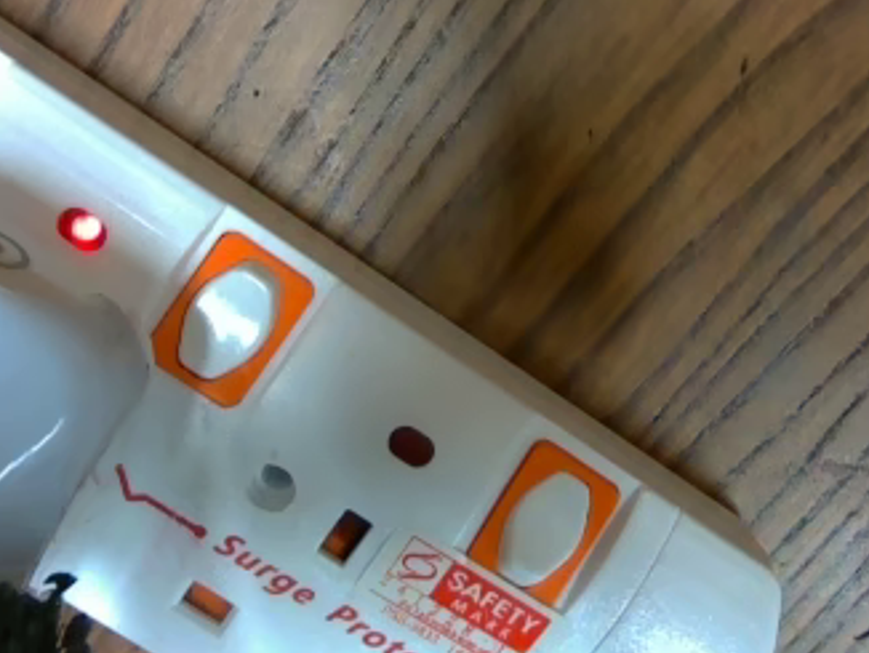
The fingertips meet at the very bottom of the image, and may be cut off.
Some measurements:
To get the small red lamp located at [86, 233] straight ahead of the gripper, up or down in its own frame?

up

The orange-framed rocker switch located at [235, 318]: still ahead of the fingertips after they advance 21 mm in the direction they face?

Yes.

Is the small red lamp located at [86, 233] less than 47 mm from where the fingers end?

No.

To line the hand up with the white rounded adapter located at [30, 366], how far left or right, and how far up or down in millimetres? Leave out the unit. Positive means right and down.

(-49, -27)

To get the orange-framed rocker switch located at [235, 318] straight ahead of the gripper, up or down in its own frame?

up

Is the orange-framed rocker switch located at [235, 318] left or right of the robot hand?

left

